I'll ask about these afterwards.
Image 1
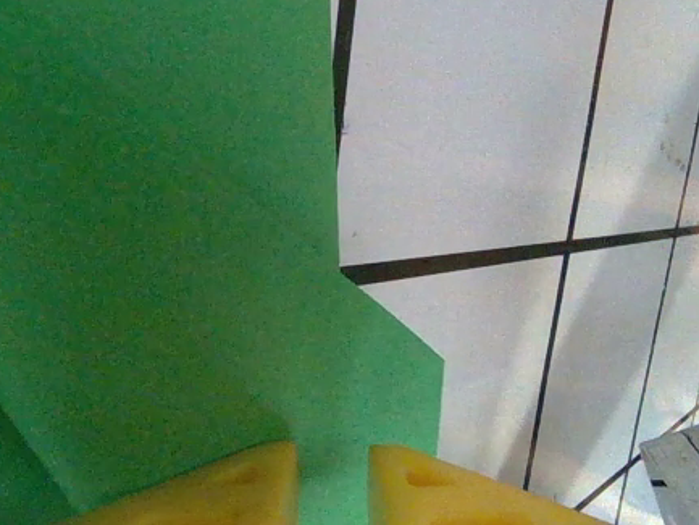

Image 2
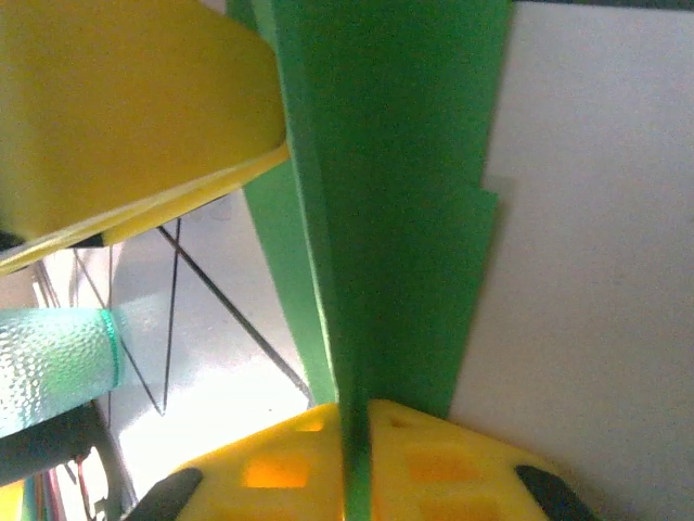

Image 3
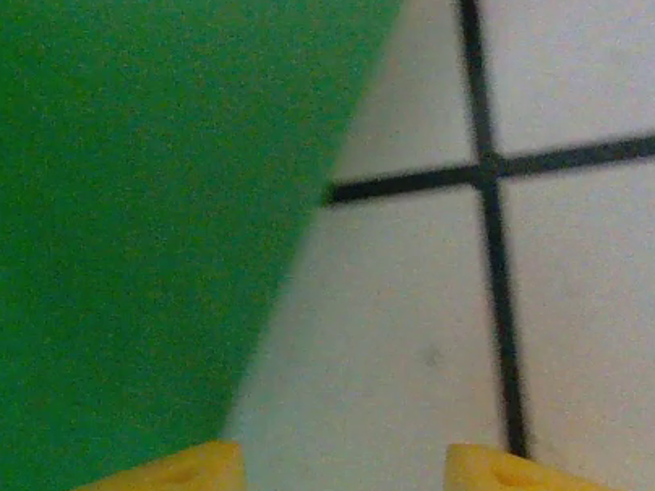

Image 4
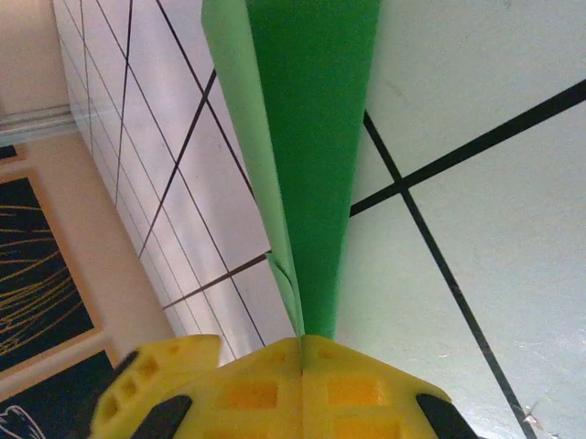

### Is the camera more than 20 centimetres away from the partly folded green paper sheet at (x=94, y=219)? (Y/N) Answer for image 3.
N

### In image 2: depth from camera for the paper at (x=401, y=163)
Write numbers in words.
Eight centimetres

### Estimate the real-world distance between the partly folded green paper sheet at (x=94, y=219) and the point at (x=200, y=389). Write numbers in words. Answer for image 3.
Four centimetres

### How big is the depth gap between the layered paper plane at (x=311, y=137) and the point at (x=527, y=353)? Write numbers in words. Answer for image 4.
Three centimetres

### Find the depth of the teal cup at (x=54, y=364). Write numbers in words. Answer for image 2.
Twenty-four centimetres

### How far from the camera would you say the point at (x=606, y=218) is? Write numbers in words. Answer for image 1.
Twenty centimetres

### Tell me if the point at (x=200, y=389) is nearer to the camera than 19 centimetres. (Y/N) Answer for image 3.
Y

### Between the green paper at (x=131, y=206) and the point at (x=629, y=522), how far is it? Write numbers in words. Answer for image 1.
Thirty centimetres

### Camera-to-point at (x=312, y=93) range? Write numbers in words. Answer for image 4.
Thirteen centimetres

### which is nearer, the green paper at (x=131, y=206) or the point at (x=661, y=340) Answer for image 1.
The green paper at (x=131, y=206)

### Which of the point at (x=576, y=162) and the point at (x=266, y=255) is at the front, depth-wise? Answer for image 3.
The point at (x=576, y=162)

